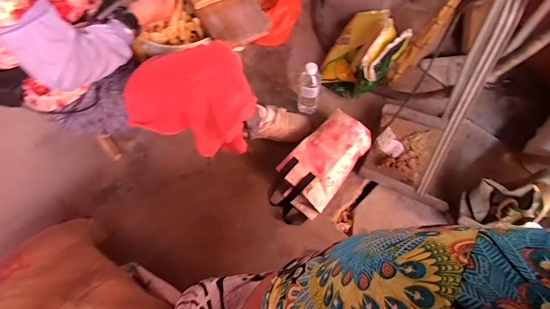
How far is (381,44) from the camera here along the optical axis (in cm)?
96.0

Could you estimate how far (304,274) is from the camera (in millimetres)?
301

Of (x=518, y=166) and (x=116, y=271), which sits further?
(x=518, y=166)

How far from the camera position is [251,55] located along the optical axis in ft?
3.96

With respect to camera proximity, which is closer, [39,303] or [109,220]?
[39,303]

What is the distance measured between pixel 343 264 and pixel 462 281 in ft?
0.30

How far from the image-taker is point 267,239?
90.2 centimetres

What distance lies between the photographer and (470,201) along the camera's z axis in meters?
0.85

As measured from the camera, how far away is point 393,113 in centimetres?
101.1

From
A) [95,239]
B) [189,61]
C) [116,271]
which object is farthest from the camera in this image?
[95,239]

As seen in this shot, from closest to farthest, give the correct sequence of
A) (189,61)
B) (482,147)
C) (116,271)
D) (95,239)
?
(189,61) < (116,271) < (95,239) < (482,147)

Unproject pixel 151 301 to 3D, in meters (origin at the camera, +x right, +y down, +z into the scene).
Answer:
(-0.285, 0.339, 0.719)

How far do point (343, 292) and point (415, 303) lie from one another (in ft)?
0.19

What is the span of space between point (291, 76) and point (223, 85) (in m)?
0.51

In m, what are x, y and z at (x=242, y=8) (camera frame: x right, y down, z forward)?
(-0.088, -0.394, 0.840)

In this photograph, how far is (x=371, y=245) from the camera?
0.24m

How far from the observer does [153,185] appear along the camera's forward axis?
3.244ft

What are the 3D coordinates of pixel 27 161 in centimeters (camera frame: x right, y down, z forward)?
(-80.7, 2.4, 101.8)

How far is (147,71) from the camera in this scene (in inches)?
24.23

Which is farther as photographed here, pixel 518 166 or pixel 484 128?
pixel 484 128

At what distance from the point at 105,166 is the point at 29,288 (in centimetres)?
43.4

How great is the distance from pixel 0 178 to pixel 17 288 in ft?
1.67

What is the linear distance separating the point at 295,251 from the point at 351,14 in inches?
35.59
